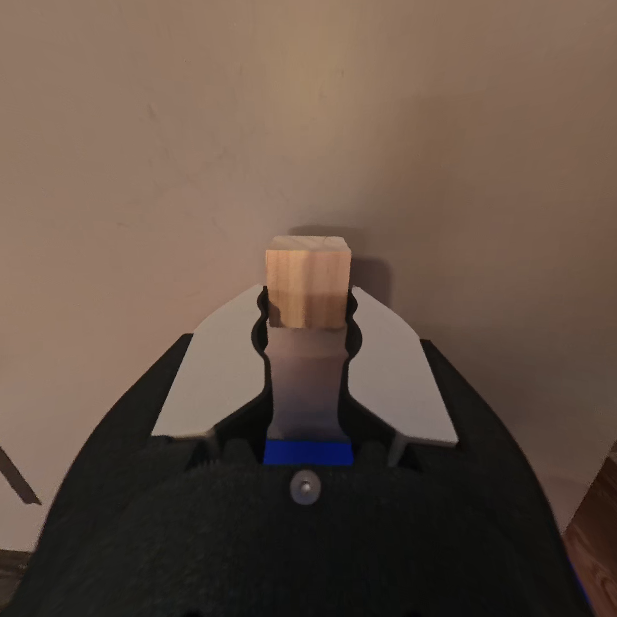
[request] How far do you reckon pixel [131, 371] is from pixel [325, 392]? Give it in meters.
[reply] 0.166m
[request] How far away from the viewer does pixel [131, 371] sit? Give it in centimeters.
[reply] 22.1cm
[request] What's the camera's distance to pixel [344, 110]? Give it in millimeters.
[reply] 138mm
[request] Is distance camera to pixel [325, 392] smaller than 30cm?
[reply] yes
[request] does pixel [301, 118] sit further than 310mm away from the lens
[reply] no
